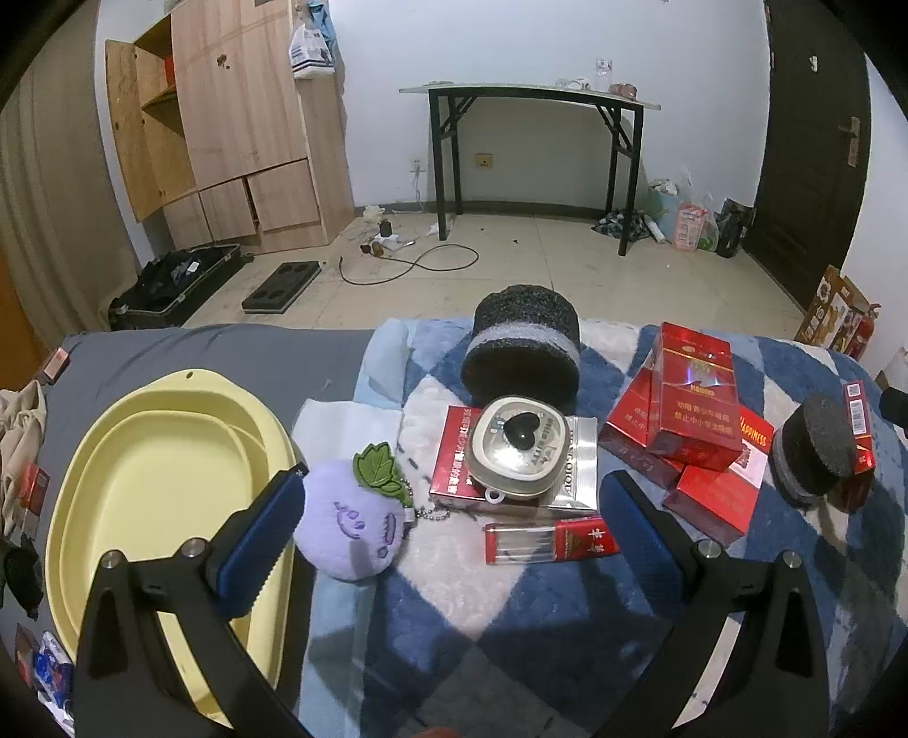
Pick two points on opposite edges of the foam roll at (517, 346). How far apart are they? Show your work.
Physical size ≈ 6.1 cm
Endpoints: (469, 343), (579, 351)
Size in the image = √((579 - 469)² + (351 - 343)²) = 110 px
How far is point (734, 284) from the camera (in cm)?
135.9
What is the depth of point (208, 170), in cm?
121.8
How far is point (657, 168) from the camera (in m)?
1.490
